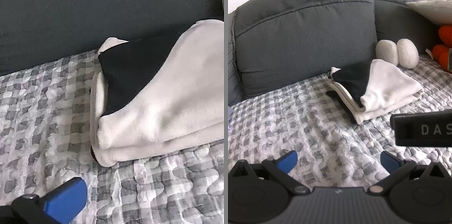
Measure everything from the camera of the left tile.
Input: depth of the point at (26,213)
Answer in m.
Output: about 0.084 metres
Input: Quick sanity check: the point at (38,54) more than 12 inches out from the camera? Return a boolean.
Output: true
